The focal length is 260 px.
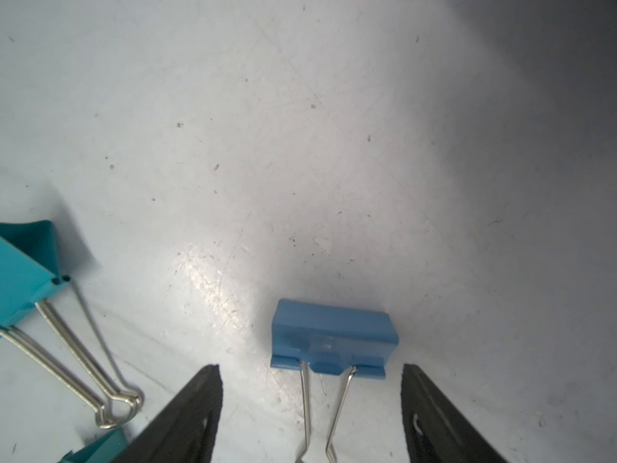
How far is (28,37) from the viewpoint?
0.113 metres

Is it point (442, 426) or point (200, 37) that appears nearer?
point (442, 426)

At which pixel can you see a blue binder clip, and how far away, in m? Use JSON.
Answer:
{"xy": [332, 339], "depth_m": 0.105}

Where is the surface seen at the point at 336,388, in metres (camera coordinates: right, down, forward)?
(0.013, 0.068, 0.121)

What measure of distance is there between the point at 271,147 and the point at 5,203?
4.84 inches

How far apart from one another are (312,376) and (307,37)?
14.0 centimetres

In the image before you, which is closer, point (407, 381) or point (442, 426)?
point (442, 426)

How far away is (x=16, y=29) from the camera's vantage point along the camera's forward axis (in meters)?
0.113

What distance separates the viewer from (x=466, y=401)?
119 millimetres

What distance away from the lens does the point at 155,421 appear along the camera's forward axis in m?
0.067

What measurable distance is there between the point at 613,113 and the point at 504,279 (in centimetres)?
7.9

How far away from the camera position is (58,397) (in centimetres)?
12.5

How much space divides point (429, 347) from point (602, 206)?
0.095 meters

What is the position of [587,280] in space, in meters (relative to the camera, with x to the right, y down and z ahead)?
(0.124, 0.020, 0.114)

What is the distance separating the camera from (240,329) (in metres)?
0.120

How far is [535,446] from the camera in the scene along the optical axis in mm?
120

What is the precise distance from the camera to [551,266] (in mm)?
114
